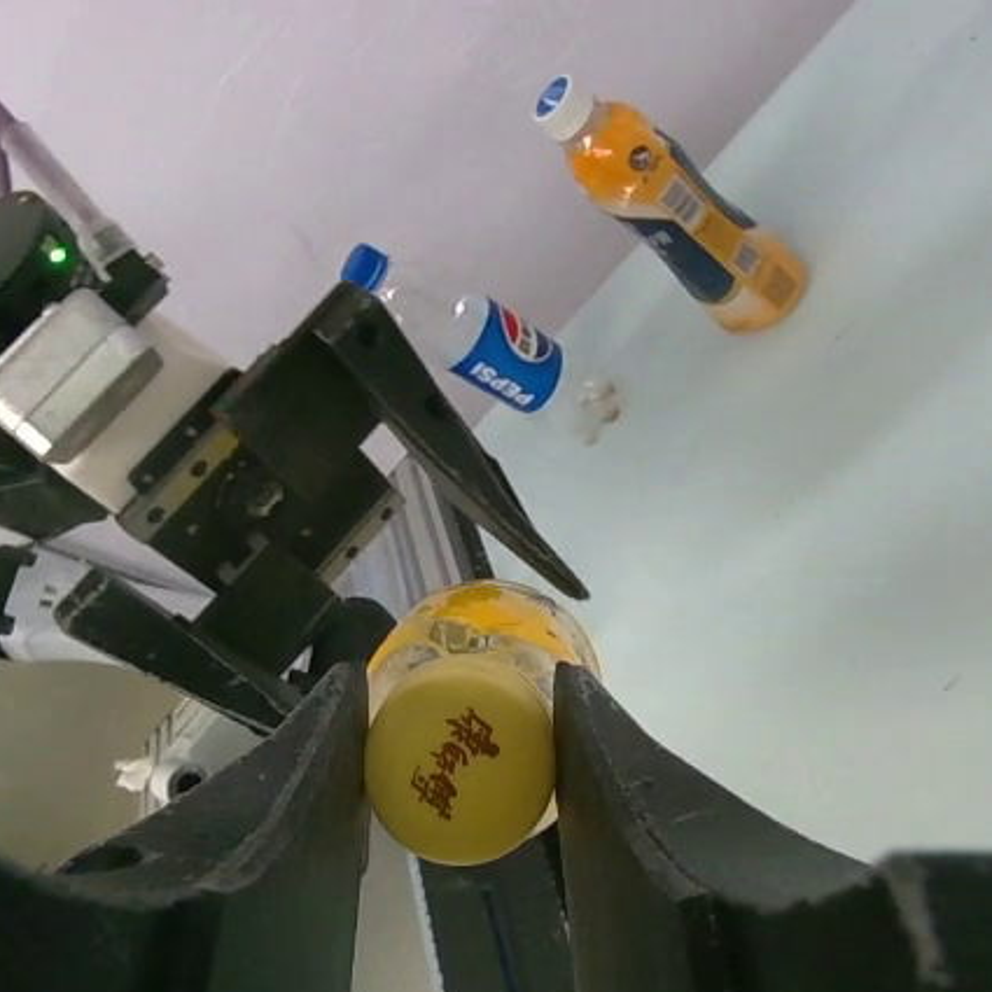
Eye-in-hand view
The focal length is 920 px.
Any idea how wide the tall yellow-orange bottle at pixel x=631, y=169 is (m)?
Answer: Looks like 0.050 meters.
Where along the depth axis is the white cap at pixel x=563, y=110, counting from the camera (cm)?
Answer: I'd estimate 50.1 centimeters.
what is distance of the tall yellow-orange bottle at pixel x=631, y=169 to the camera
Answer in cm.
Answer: It's roughly 51.7 centimeters from the lens.
